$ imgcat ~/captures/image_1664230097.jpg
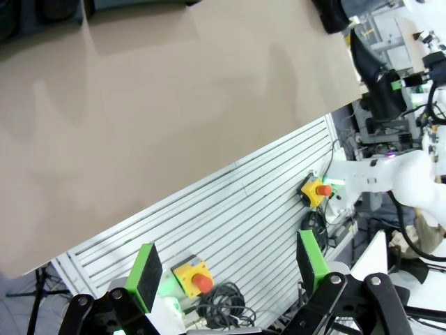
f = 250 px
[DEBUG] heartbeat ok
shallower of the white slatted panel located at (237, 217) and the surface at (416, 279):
white slatted panel located at (237, 217)
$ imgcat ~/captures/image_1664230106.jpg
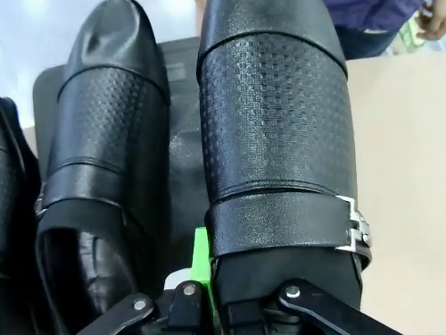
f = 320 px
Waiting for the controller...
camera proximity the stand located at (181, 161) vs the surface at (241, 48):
surface at (241, 48)
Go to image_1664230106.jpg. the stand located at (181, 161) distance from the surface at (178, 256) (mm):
75
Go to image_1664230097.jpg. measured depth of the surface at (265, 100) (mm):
580
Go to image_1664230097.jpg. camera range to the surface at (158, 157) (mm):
437
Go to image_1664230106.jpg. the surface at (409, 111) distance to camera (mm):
351
